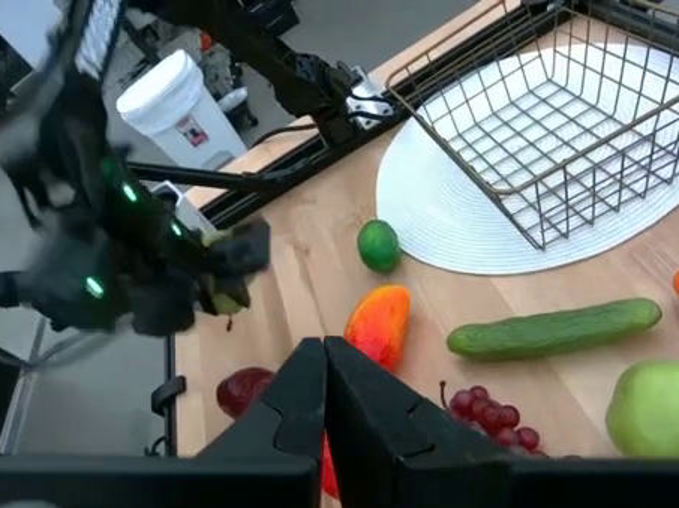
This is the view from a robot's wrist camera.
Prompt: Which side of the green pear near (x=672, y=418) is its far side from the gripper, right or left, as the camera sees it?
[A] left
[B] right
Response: B

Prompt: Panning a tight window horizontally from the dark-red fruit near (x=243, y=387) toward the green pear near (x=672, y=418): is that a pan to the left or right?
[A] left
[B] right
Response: B

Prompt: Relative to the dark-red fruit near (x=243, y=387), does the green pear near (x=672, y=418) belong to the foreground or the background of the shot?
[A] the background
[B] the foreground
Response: B

